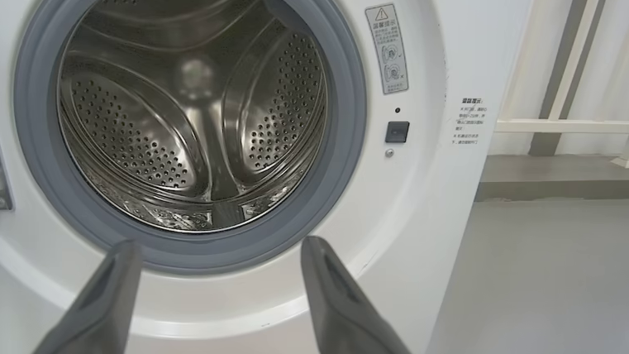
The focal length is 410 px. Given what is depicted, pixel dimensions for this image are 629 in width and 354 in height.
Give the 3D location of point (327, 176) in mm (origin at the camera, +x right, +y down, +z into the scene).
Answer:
(11, 0, 423)

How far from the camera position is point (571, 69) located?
140.0cm

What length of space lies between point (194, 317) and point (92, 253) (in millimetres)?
138

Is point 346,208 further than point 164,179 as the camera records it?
No

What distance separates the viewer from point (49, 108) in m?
0.324

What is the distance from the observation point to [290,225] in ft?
1.426

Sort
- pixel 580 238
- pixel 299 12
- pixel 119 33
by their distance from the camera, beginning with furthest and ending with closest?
pixel 580 238 > pixel 119 33 > pixel 299 12

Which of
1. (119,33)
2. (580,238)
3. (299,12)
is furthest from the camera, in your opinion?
(580,238)

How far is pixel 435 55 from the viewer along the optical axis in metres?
0.390

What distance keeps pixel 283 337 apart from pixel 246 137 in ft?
1.209

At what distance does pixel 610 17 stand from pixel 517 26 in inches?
49.79

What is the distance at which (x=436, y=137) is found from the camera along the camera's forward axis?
1.386 feet

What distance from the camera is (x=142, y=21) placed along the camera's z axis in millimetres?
596

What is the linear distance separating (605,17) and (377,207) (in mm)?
1328

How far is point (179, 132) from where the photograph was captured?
69.3 cm

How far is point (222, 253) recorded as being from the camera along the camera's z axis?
1.409 ft

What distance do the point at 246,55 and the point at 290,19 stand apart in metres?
0.285

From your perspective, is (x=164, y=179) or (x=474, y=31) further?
(x=164, y=179)

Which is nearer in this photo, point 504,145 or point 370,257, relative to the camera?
point 370,257

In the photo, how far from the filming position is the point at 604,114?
149.9cm

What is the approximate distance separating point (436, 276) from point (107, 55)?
581 mm

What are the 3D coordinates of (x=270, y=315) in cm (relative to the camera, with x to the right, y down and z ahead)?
(-5.1, 16.0, 46.6)

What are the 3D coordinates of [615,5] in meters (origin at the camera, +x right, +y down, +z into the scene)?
(0.890, -0.514, 1.367)
